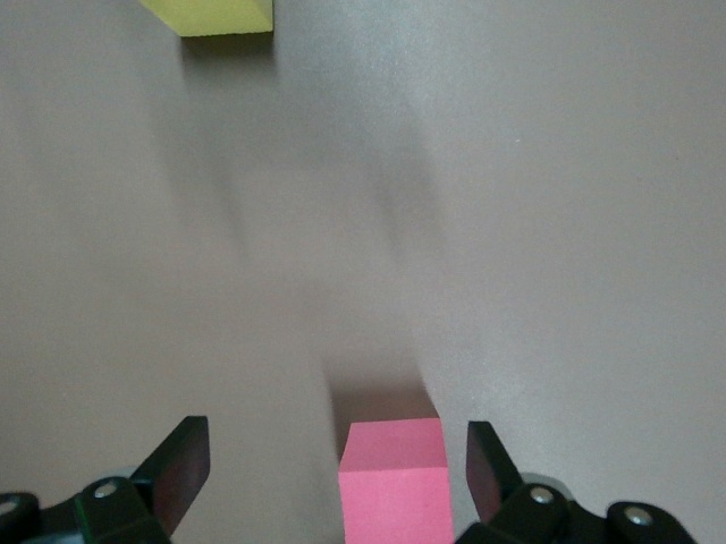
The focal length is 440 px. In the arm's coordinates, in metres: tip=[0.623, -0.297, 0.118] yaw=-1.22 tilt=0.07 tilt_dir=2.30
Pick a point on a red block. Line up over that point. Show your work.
Red block: at (394, 469)
Spot straight below the gripper: (363, 349)
Gap right in the picture ≈ 0.019 m
Gap up in the picture ≈ -0.050 m
Picture right, in the arm's axes = (cos(yaw), sin(yaw)) = (cos(-1.22), sin(-1.22)) = (0.344, -0.939)
Picture up, in the arm's axes = (-sin(yaw), cos(yaw)) = (0.939, 0.344)
Move = gap right · picture right + gap up · picture up = 0.019 · (0.344, -0.939) + (-0.050) · (0.939, 0.344) = (-0.040, -0.035) m
Goal = tip + move = (0.623, -0.297) + (-0.040, -0.035) = (0.583, -0.332) m
Length of the move = √((-0.040)² + (-0.035)²) = 0.053 m
Lined up to begin with (within 0.02 m)? 0.053 ≥ 0.02, so no
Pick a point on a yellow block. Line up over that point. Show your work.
Yellow block: at (190, 17)
Spot straight below the gripper: (363, 349)
Gap right in the picture ≈ -0.093 m
Gap up in the picture ≈ 0.199 m
Picture right, in the arm's axes = (cos(yaw), sin(yaw)) = (cos(-1.22), sin(-1.22)) = (0.344, -0.939)
Picture up, in the arm's axes = (-sin(yaw), cos(yaw)) = (0.939, 0.344)
Move = gap right · picture right + gap up · picture up = -0.093 · (0.344, -0.939) + 0.199 · (0.939, 0.344) = (0.155, 0.156) m
Goal = tip + move = (0.623, -0.297) + (0.155, 0.156) = (0.778, -0.141) m
Length of the move = √(0.155² + 0.156²) = 0.220 m
Lined up to begin with (within 0.02 m)? 0.220 ≥ 0.02, so no
